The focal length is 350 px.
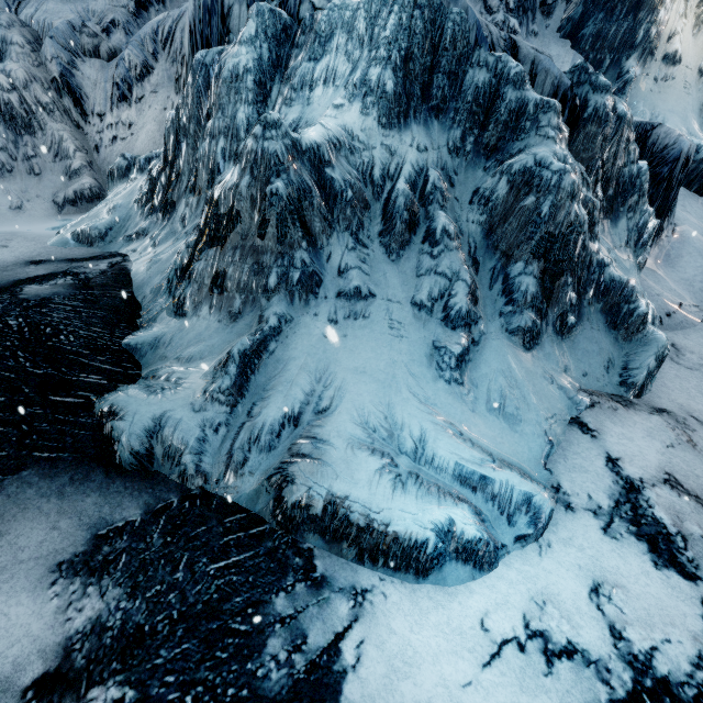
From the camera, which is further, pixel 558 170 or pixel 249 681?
pixel 558 170

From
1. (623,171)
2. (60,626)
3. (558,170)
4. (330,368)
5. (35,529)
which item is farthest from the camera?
(623,171)

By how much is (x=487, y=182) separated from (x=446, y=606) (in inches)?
247

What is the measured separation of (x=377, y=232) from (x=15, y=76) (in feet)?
36.4

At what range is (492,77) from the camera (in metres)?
6.19

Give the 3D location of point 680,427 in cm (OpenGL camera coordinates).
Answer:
(532, -124, -569)

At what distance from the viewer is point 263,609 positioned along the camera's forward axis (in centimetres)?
326

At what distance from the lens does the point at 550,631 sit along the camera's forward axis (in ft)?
11.6

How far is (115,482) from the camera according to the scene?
402cm

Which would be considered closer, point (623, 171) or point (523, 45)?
point (523, 45)

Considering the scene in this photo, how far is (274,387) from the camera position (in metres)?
4.70

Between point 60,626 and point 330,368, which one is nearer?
point 60,626

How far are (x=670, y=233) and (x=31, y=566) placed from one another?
15125 millimetres

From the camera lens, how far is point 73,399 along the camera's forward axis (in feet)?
14.8

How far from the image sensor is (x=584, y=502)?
14.8ft

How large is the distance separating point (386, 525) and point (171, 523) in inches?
89.5

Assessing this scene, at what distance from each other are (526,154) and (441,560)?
6163 millimetres

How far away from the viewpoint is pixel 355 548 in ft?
12.2

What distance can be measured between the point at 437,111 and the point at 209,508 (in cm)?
729

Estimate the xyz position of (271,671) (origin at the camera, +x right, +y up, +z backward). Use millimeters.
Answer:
(-666, -2678, -2939)

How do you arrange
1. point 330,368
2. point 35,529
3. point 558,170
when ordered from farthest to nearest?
point 558,170 > point 330,368 > point 35,529

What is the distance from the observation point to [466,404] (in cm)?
506

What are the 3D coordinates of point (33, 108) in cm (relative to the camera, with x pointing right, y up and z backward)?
(-849, 649, -938)
